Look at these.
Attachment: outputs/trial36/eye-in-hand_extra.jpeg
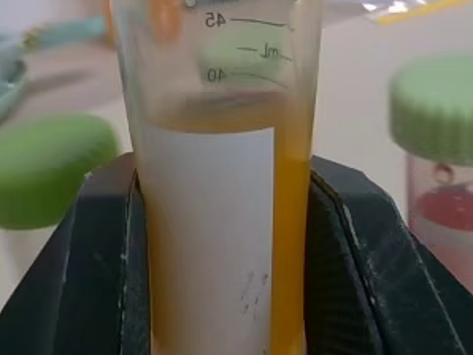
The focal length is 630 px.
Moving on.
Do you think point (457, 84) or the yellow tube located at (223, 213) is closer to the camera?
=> The yellow tube located at (223, 213)
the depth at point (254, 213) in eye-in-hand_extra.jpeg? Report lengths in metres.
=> 0.079 m
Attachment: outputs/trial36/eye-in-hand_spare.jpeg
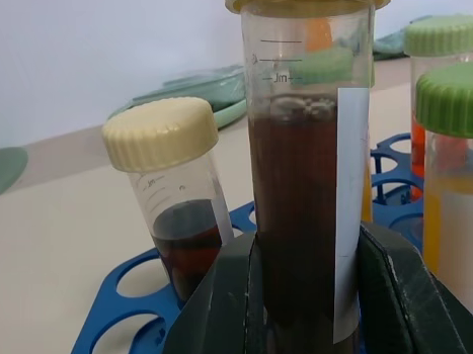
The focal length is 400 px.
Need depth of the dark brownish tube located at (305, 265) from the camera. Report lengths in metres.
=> 0.082 m
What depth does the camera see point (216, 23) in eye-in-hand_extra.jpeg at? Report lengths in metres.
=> 0.071 m
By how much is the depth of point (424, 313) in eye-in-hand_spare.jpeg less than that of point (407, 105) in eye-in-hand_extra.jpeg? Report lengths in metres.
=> 0.078 m
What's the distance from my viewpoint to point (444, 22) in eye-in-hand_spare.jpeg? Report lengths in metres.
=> 0.174 m
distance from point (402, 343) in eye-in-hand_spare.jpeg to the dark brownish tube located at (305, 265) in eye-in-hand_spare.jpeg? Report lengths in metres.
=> 0.027 m
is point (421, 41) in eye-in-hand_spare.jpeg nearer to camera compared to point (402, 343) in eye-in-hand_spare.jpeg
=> No
